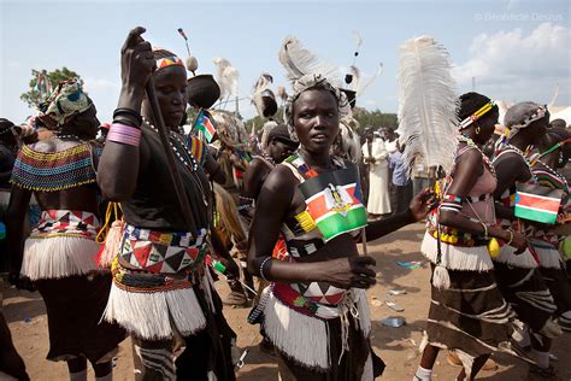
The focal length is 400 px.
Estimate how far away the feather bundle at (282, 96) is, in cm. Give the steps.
Endpoints: (278, 86), (285, 104)
Real span ≈ 31.6 cm
Span in pixels = √((285 − 278)² + (104 − 86)²) = 19 px
Depth = focal length × real span ÷ span in pixels = 400 × 31.6 ÷ 19 = 665.3 cm
